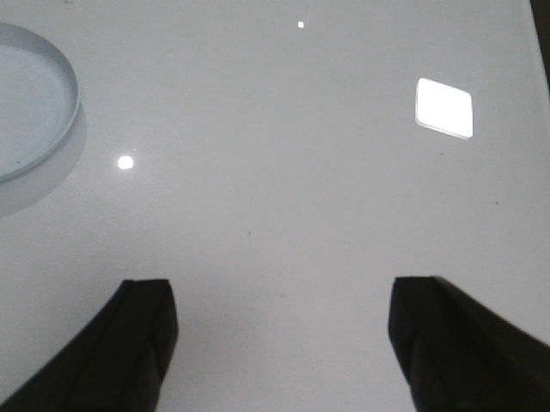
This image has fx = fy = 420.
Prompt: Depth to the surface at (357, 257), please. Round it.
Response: Around 16 inches

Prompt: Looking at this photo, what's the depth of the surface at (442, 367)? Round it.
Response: Around 3 inches

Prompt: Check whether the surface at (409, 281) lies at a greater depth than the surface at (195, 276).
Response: No

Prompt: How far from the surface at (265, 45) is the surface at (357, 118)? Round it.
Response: Around 6 inches

